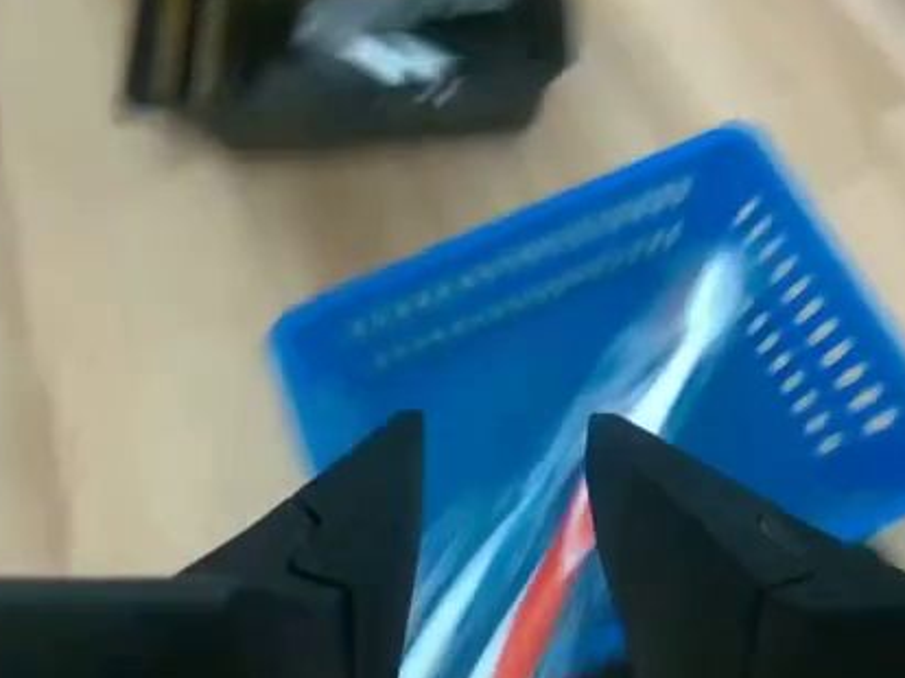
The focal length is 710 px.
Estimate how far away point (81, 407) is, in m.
0.262
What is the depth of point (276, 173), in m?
0.284
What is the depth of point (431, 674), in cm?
16.2
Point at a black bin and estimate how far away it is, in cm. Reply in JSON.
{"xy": [221, 71], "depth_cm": 29.5}
